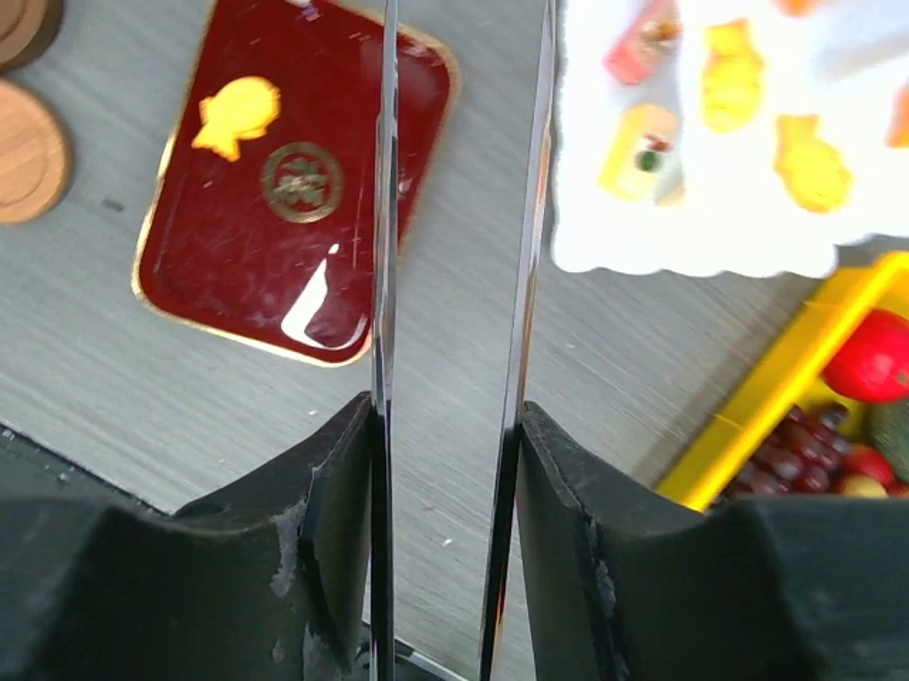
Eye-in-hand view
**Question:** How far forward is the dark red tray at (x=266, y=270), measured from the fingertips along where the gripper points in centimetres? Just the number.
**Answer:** 21.5

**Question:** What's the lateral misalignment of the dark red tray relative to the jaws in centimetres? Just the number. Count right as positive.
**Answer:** -13.7

